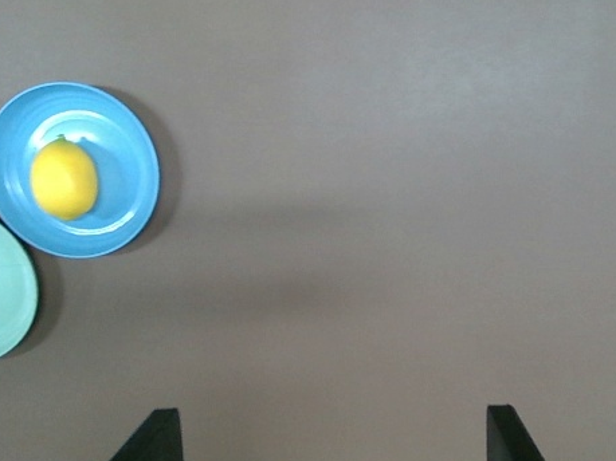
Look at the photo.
**Question:** how wide is the blue plate @ (78,111), more than 9 cm? True or false?
**Answer:** true

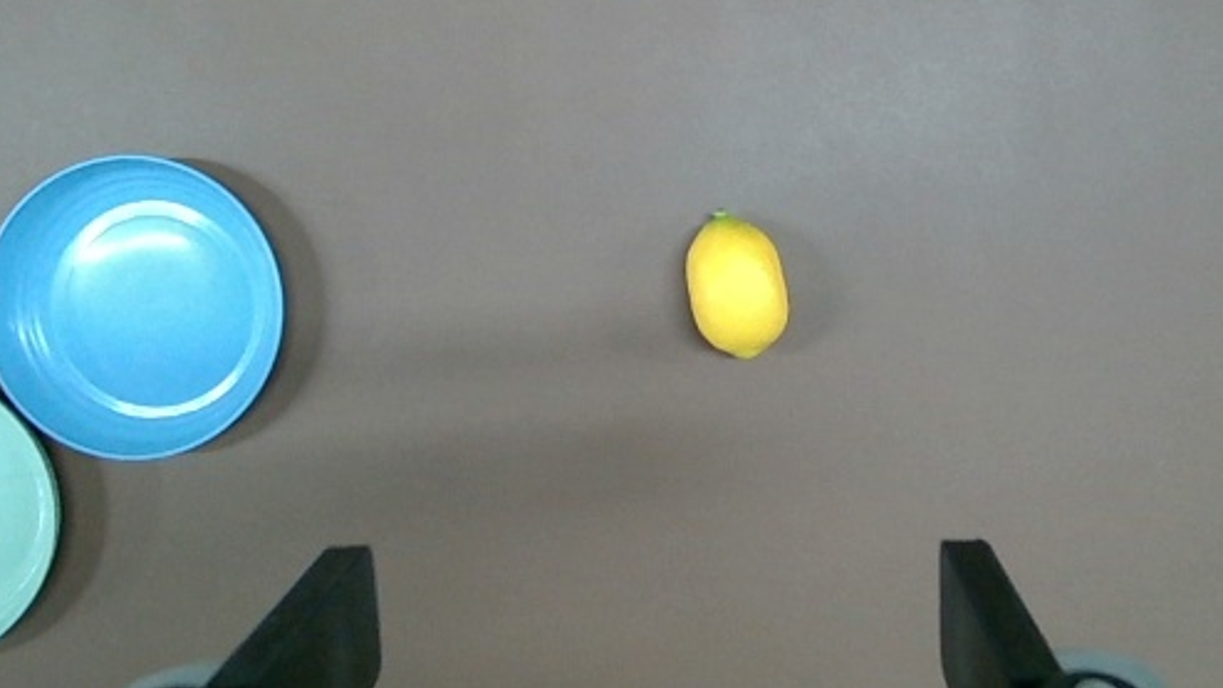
**Question:** how wide is the lemon @ (731,263), more than 10 cm? True or false?
**Answer:** false

